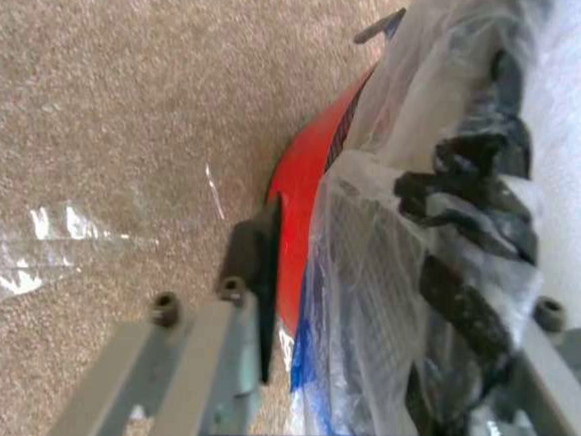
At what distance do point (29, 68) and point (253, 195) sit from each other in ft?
0.592

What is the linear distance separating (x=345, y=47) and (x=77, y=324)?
1.011 ft

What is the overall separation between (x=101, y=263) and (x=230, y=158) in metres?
0.123

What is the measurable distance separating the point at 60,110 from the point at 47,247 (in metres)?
0.078

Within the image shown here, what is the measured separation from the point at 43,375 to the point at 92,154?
0.448 feet

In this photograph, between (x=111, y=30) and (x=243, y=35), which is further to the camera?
(x=243, y=35)

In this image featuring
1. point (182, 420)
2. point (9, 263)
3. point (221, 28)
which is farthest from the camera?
point (221, 28)

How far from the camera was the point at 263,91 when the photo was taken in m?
0.305

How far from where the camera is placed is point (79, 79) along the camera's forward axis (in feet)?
0.829

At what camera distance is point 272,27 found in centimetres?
30.6

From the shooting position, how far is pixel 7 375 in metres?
0.250

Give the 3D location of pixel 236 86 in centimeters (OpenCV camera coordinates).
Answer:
(-4.8, -8.8, 29.6)

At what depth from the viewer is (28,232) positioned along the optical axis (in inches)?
9.67

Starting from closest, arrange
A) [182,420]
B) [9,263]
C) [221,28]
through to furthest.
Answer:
[182,420]
[9,263]
[221,28]

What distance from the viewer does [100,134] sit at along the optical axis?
260 millimetres

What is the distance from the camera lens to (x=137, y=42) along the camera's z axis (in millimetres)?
267

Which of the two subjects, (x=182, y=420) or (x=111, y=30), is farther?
(x=111, y=30)

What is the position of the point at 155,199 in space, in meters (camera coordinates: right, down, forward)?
(-0.112, -0.012, 0.277)

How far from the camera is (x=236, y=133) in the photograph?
0.298 meters

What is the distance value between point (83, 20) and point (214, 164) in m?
0.125

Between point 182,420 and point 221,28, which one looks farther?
point 221,28

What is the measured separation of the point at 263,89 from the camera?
0.305m

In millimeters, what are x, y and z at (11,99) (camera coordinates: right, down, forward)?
(-200, -63, 238)
